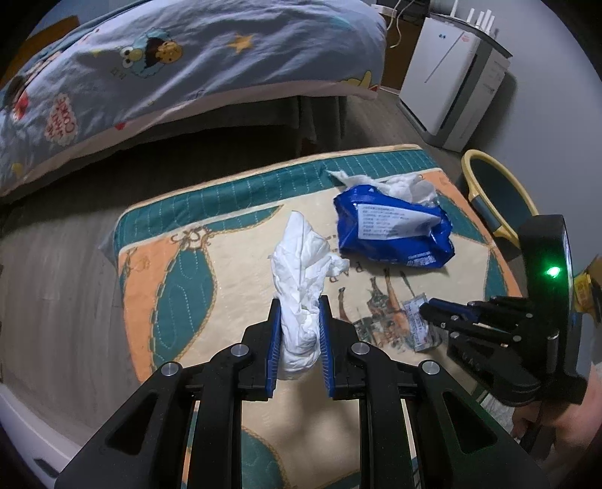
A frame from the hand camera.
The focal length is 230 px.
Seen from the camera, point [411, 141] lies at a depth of 32 inches.
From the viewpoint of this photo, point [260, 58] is 12 inches away.
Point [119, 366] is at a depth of 13 inches.
